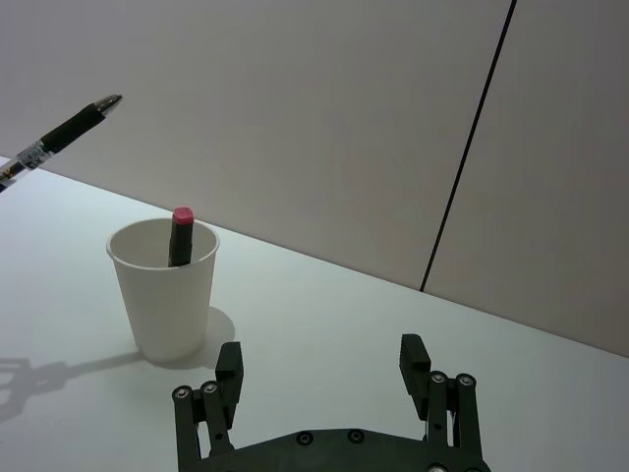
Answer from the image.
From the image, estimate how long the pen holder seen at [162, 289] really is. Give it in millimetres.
It's 128 mm long.
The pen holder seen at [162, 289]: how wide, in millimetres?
75 mm or so.
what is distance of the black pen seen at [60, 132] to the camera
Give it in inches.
Maybe 9.5 in.
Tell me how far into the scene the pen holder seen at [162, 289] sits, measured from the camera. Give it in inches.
11.7 in.
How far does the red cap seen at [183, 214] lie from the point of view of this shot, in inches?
10.6 in, roughly.
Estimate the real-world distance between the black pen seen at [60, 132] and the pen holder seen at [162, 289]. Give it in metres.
Around 0.128 m, point to point.
